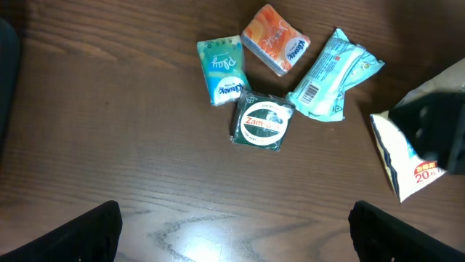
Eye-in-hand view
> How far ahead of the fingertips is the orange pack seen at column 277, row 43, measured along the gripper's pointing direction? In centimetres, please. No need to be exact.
23 cm
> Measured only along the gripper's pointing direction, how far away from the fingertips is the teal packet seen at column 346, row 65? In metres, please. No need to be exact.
0.23 m
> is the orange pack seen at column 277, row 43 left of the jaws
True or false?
false
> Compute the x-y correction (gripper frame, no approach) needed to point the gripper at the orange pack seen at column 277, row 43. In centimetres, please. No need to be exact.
right 5 cm, then up 4 cm
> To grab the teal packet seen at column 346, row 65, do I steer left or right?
right
